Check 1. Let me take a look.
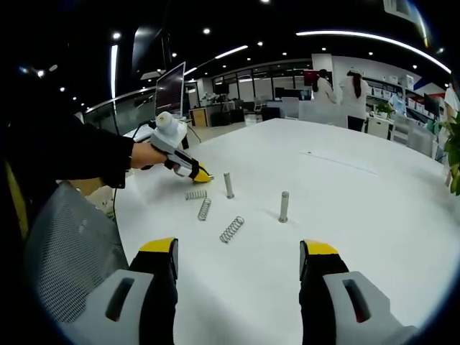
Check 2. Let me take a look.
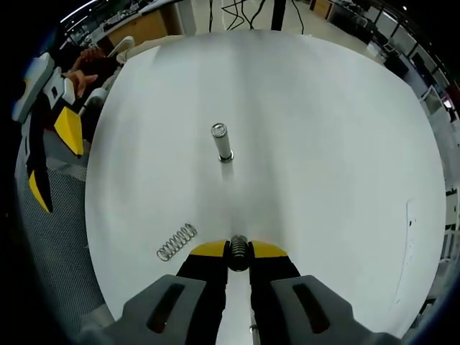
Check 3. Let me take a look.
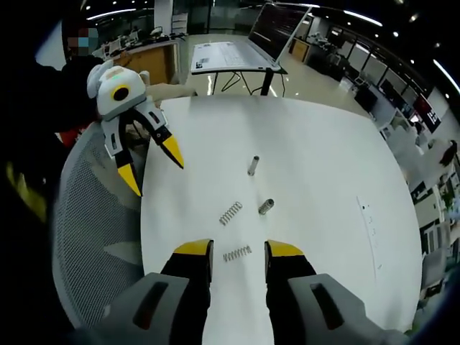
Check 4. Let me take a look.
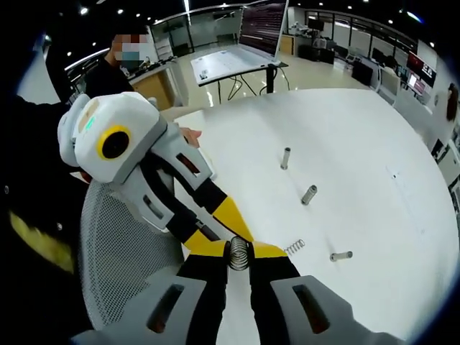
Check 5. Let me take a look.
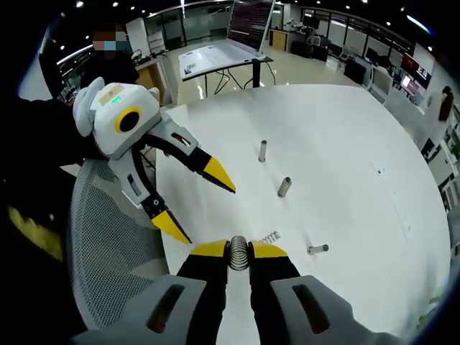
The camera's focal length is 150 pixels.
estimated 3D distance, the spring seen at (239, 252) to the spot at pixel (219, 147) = 294 millimetres
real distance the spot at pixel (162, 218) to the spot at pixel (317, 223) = 266 millimetres
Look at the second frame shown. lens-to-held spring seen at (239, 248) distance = 107 millimetres
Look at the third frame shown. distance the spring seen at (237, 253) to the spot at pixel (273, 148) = 272 millimetres
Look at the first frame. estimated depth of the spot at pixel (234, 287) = 156 millimetres
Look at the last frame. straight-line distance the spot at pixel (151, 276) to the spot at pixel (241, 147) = 348 millimetres
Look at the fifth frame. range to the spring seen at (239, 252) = 104 millimetres
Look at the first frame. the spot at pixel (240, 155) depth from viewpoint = 528 millimetres
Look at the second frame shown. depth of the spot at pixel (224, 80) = 190 millimetres
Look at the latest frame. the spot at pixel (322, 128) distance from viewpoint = 391 millimetres
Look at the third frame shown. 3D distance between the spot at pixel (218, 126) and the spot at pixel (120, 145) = 282 millimetres
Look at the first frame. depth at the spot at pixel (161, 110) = 666 millimetres
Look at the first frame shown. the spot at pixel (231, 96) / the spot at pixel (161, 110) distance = 6086 millimetres
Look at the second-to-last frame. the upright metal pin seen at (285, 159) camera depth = 298 millimetres
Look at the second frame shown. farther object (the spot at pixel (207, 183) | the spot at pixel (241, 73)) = the spot at pixel (241, 73)
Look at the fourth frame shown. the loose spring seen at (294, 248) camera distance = 231 millimetres
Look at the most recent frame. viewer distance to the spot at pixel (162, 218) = 142 millimetres
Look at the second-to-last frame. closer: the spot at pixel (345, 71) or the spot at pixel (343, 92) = the spot at pixel (343, 92)
